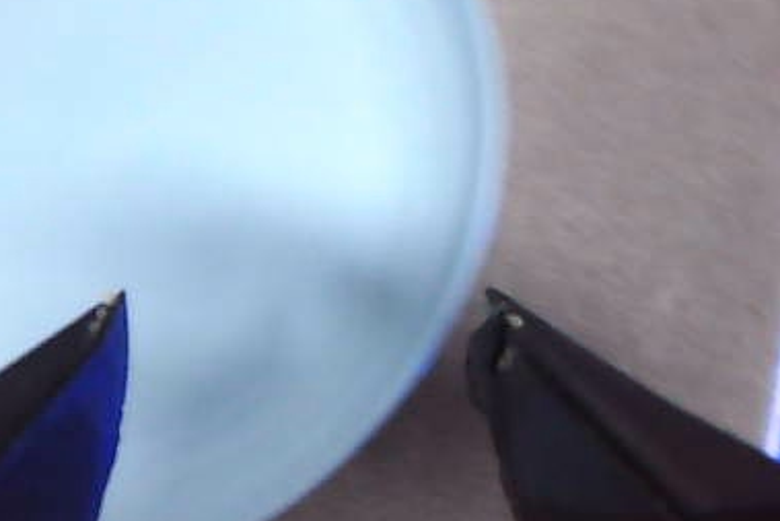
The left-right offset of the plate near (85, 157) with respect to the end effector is 2 inches left.
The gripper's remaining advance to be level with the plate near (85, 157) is 4 inches.
